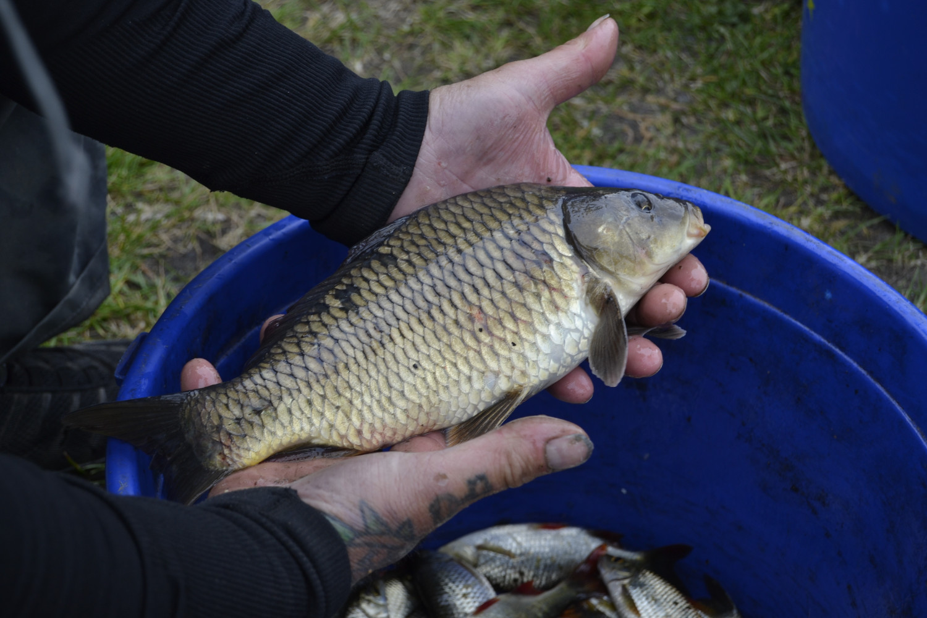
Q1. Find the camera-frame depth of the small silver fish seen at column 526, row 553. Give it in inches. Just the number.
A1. 29.8

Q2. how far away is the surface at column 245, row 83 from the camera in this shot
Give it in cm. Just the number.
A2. 63.2

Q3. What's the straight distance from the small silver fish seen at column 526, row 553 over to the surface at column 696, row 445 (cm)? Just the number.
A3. 12.5

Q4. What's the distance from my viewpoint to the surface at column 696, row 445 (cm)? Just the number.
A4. 72.9

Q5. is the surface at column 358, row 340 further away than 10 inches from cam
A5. Yes.

